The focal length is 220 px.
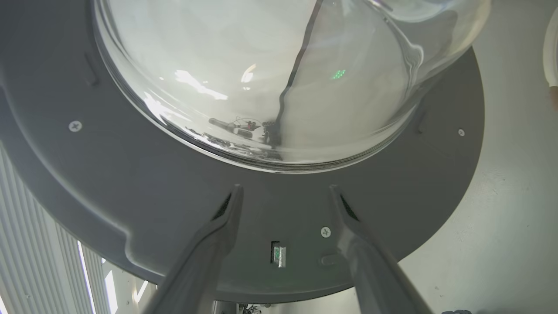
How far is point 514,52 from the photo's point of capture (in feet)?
1.310

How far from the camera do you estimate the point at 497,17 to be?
0.434m

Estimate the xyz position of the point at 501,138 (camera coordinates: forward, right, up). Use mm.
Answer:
(407, 444, 36)

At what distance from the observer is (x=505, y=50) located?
16.38 inches

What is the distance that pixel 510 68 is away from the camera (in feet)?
1.326

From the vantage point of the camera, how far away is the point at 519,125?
381 mm

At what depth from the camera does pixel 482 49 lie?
18.30 inches

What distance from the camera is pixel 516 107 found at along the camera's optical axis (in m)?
0.389

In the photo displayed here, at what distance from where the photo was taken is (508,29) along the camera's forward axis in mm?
412

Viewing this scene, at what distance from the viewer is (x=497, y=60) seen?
1.410 ft
